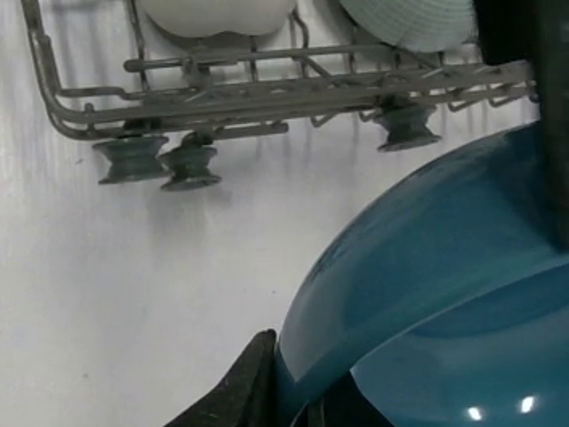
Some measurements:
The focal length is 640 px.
how far is it the surface at column 447, row 258 to the surface at column 41, row 392
In inches, please. Return JSON.
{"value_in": 11.0}
how far is it the surface at column 97, row 395 to the surface at column 33, row 207
In inches, please. Return JSON.
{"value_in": 3.9}
how far is it the surface at column 252, row 266 to the surface at column 124, row 126
In inches, please. Return JSON.
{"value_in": 4.9}
Is the surface at column 41, row 392 less than 5.4 inches from the camera? Return JSON.
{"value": false}
Which is further into the scene, the surface at column 97, row 395 or the surface at column 124, row 126? Return JSON.
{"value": "surface at column 97, row 395"}
Tell me the distance from the viewpoint to the surface at column 33, row 207. In inches, please. Return JSON.
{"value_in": 12.6}
